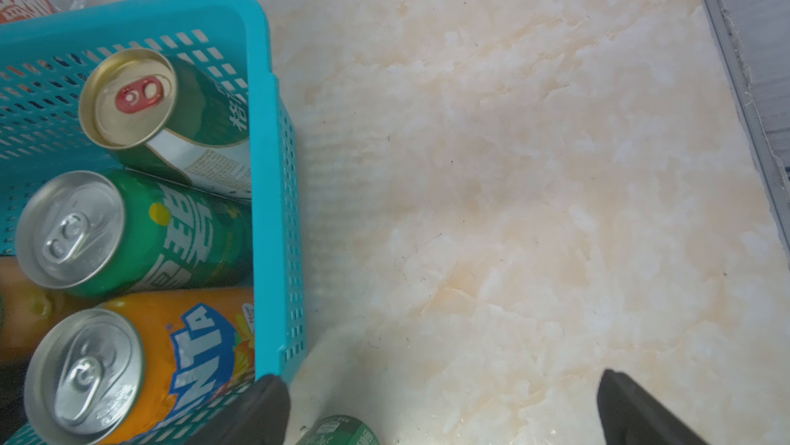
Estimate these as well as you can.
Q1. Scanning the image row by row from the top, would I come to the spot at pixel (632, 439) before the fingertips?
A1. no

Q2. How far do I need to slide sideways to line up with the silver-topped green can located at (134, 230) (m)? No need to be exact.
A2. 0.16 left

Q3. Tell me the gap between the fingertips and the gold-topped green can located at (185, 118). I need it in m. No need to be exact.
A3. 0.18

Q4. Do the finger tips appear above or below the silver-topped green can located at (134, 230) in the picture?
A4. below

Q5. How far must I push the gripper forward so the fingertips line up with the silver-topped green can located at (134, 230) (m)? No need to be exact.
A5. 0.07

